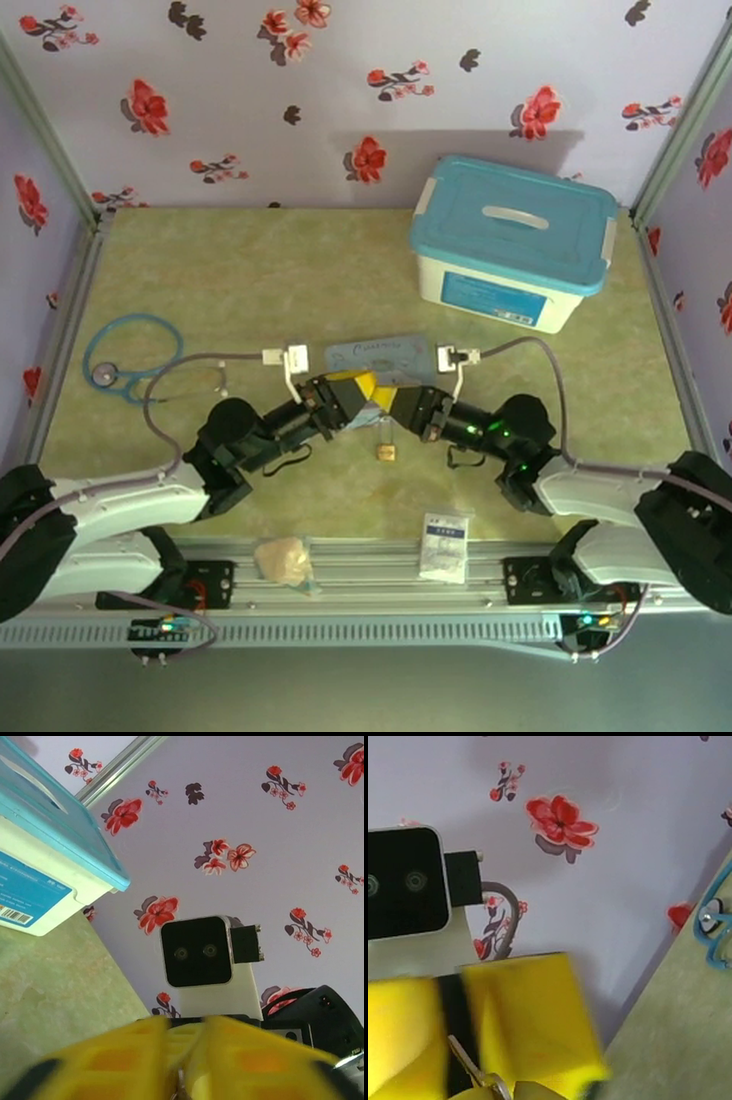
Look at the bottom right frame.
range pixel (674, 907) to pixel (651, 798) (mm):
173
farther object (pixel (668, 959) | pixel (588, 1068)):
pixel (668, 959)
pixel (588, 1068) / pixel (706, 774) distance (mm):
732
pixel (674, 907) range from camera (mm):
754
